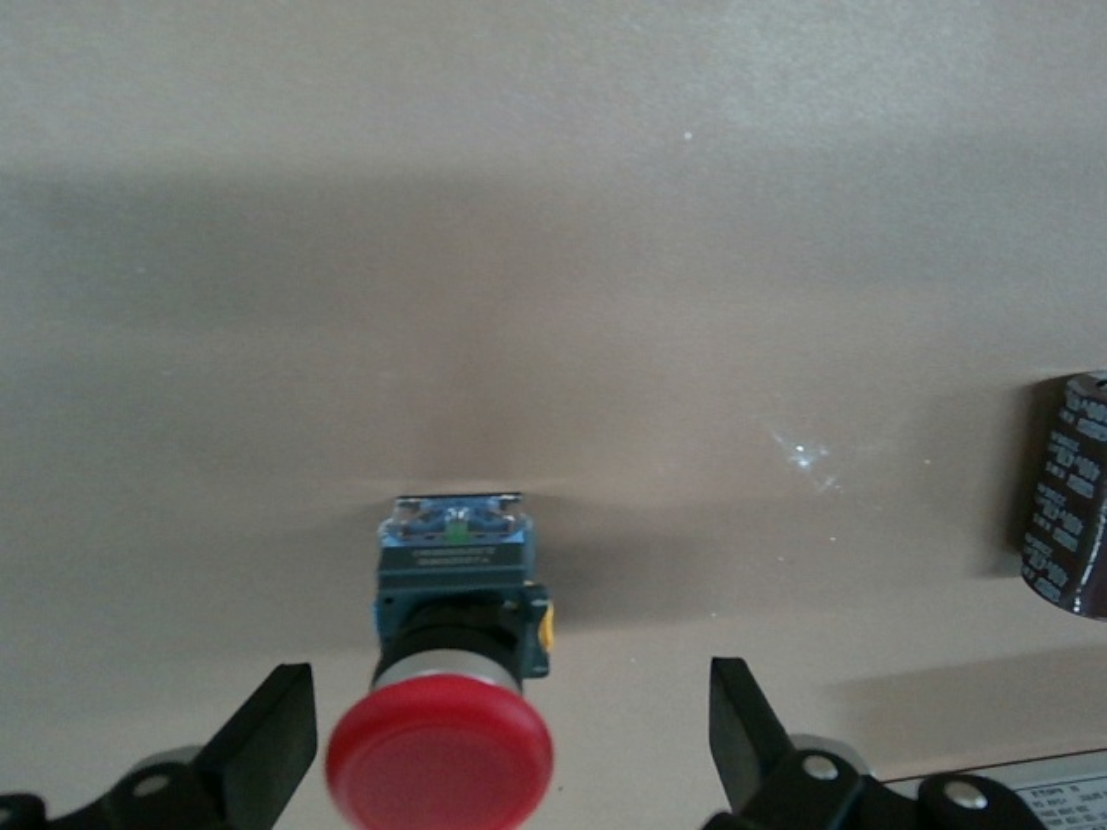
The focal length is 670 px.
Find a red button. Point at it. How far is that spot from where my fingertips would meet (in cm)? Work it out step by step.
Where the fingertips would meet: at (516, 675), depth ≈ 16.4 cm
Red button: at (440, 751), depth ≈ 12.0 cm
Forward = object depth − fingertip depth = 12.0 − 16.4 = -4.4 cm
Right of the fingertips ≈ -1.1 cm
Down from the fingertips ≈ -0.3 cm
Distance = √(forward² + right² + down²) = √((-4.4)² + (-1.1)² + (-0.3)²) = 4.5 cm
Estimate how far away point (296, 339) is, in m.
0.156
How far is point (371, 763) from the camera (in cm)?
11.9
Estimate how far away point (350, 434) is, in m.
0.167
